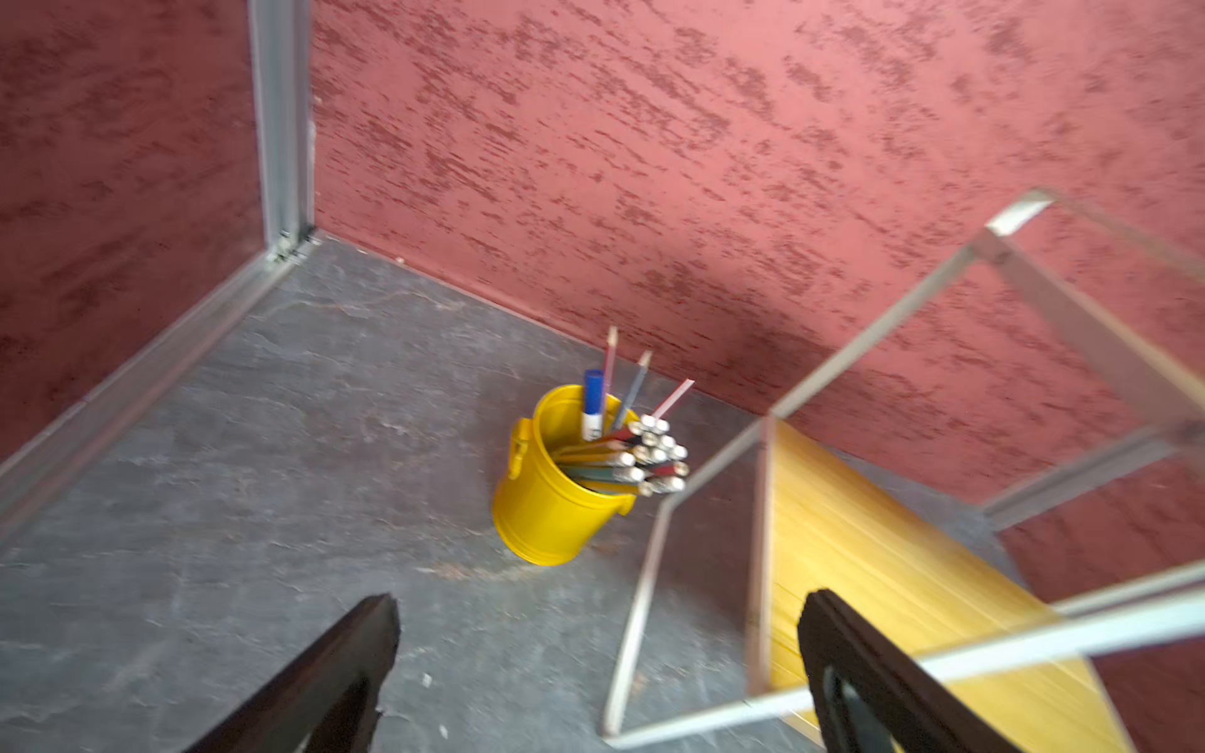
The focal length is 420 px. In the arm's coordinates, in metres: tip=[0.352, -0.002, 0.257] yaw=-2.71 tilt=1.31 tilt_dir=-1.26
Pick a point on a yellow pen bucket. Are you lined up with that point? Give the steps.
Yellow pen bucket: at (554, 496)
Going straight down, the gripper lands: below the image
Gap right in the image ≈ 0.040 m
Gap up in the image ≈ 0.126 m
Image right, in the arm's axes = (cos(yaw), sin(yaw)) = (cos(-2.71), sin(-2.71)) = (-0.908, -0.418)
Image up, in the arm's axes = (-sin(yaw), cos(yaw)) = (0.418, -0.908)
Move = gap right × image right + gap up × image up = 0.040 × (-0.908, -0.418) + 0.126 × (0.418, -0.908) = (0.016, -0.131) m
Goal = tip + move = (0.352, -0.002) + (0.016, -0.131) = (0.368, -0.133) m
Distance to move = √(0.016² + (-0.131)²) = 0.132 m
Lined up (within 0.02 m)? 0.132 ≥ 0.02, so no
